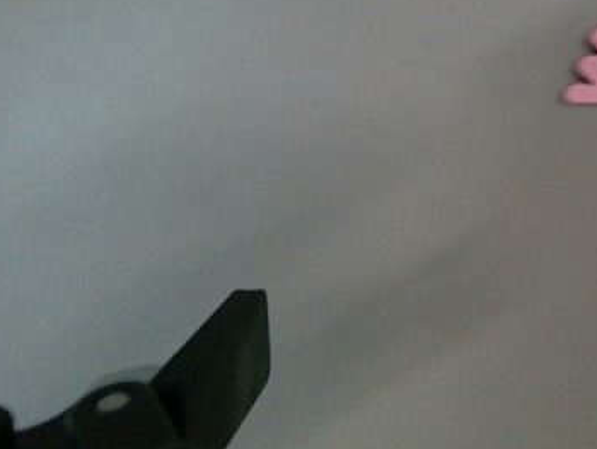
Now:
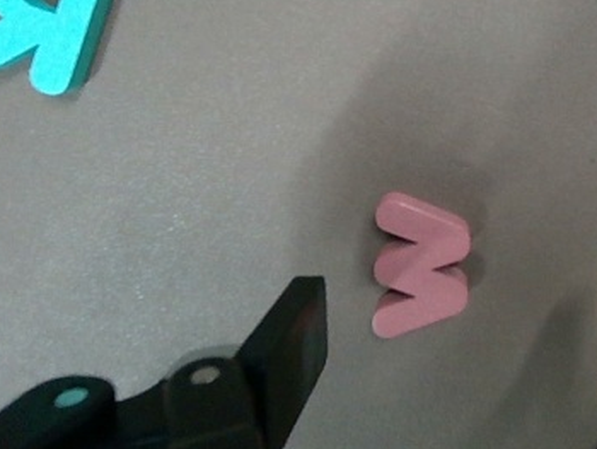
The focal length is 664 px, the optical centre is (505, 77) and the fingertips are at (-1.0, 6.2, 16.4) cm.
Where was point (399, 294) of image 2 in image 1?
[585, 81]
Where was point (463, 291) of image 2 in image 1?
out of view
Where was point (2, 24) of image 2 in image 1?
out of view
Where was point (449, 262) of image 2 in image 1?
out of view
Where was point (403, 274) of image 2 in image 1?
[592, 71]
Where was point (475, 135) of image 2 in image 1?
out of view
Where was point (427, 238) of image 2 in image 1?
out of view
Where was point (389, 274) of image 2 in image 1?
[585, 69]
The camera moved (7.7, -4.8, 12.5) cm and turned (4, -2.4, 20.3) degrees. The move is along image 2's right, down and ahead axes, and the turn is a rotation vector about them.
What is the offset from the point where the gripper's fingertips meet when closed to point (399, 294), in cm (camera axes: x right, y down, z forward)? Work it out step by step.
In image 1: (585, 81)
Lens distortion: small
Corrected for the turn = (585, 81) rotated by (-4, 2.4, -20.3) degrees = (617, 93)
Disparity in x = 617 - 399 = 218 px
Pixels from centre = 617 - 505 = 112 px
Depth = (focal length * move right - pixels from centre * move ahead) / disparity = (664 * 7.7 - 112 * 12.5) / 218 = (5112.8 - 1400) / 218 = 3712.8 / 218 = 17.0 cm
Right of the camera = (x - centre x) * depth / focal length = (399 - 505) * 17.0 / 664 = -2.7 cm
Down from the camera = (y - centre y) * depth / focal length = (294 - 77) * 17.0 / 664 = 5.6 cm
From the fingertips = (right, down, depth) - fingertips = (-2.7, 5.6, 17.0) - (-1.0, 6.2, 16.4) = (-1.7, -0.6, 0.6) cm
Between the fingers? maybe
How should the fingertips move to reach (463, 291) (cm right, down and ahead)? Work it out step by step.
In image 1: out of view, so can't triangulate
Depth ~ 16.8 cm
Right of the camera = (x - centre x) * depth / focal length = (463 - 505) * 16.8 / 664 = -1.1 cm
Down from the camera = (y - centre y) * depth / focal length = (291 - 77) * 16.8 / 664 = 5.4 cm
From the fingertips = (right, down, depth) - fingertips = (-1.1, 5.4, 16.8) - (-1.0, 6.2, 16.4) = (-0.1, -0.8, 0.4) cm
Between the fingers? yes
